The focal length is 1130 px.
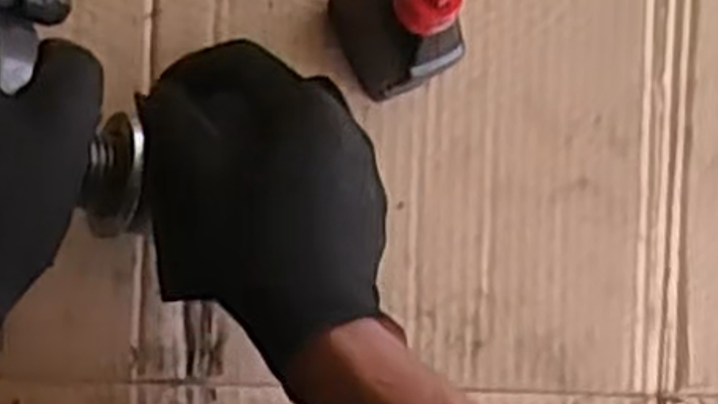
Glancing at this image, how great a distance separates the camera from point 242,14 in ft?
1.840

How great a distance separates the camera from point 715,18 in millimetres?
604

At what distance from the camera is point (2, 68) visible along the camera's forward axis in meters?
0.433

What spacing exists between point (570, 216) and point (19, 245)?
0.294 m

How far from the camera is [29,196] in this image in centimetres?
40.0

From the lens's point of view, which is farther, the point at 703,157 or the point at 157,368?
the point at 703,157

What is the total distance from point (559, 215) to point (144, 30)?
0.228 m

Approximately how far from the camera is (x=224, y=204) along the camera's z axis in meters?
0.456

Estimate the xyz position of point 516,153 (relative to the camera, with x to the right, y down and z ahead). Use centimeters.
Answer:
(7.9, -2.4, 58.1)

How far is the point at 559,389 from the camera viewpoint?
576mm

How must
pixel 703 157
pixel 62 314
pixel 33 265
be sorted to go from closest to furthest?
pixel 33 265, pixel 62 314, pixel 703 157

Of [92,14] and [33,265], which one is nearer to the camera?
[33,265]

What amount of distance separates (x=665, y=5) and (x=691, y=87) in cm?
4.4

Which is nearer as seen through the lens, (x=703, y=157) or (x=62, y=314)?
(x=62, y=314)

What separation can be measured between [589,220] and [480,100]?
8.3 cm

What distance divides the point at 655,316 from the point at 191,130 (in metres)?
0.265

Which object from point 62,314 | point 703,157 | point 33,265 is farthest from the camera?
point 703,157

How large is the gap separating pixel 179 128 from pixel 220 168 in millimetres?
35

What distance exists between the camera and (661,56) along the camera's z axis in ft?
1.961

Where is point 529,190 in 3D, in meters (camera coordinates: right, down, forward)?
(0.086, -0.006, 0.580)

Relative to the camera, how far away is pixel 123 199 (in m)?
0.493

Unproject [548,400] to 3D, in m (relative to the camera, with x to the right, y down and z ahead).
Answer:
(0.095, 0.100, 0.574)

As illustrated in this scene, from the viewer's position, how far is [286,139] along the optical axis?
0.451m
